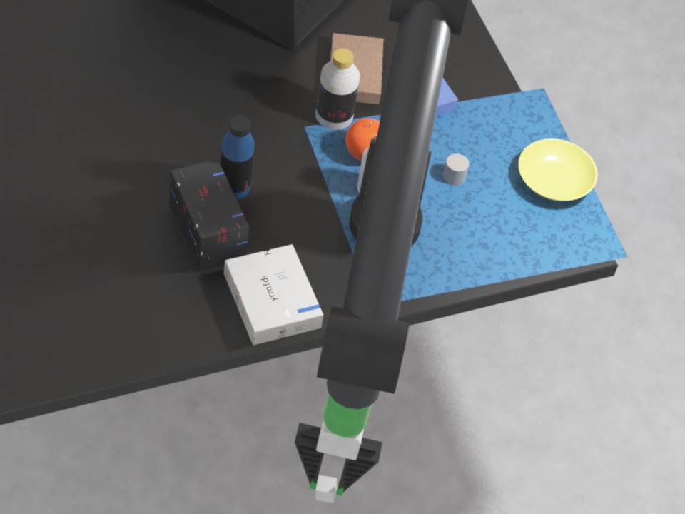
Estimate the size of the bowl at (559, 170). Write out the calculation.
Actual size ≈ 11.7 cm
Endpoints: (519, 170), (596, 170)
Size in pixels = 596 - 519 = 77 px
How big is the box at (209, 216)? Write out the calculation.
Actual size ≈ 14.4 cm
Endpoints: (188, 166), (228, 259)
Size in pixels = sqrt((228 - 188)^2 + (259 - 166)^2) = 101 px
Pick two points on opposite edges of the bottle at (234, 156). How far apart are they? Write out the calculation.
Actual size ≈ 4.5 cm
Endpoints: (221, 155), (253, 158)
Size in pixels = sqrt((253 - 221)^2 + (158 - 155)^2) = 32 px
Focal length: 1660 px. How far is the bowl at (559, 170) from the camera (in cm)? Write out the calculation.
Depth = focal length * actual size / size in pixels = 1660 * 11.7 / 77 = 252.2 cm
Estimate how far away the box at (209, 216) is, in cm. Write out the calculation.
Depth = focal length * actual size / size in pixels = 1660 * 14.4 / 101 = 236.7 cm
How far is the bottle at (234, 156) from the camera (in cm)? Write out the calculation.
Depth = focal length * actual size / size in pixels = 1660 * 4.5 / 32 = 233.4 cm
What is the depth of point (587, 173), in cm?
252.3
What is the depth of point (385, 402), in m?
3.107
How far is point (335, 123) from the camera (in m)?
2.531
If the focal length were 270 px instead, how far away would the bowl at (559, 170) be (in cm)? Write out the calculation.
Depth = focal length * actual size / size in pixels = 270 * 11.7 / 77 = 41.0 cm
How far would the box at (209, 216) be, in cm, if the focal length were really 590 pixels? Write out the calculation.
Depth = focal length * actual size / size in pixels = 590 * 14.4 / 101 = 84.1 cm
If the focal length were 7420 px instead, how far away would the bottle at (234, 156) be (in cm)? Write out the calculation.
Depth = focal length * actual size / size in pixels = 7420 * 4.5 / 32 = 1043.4 cm
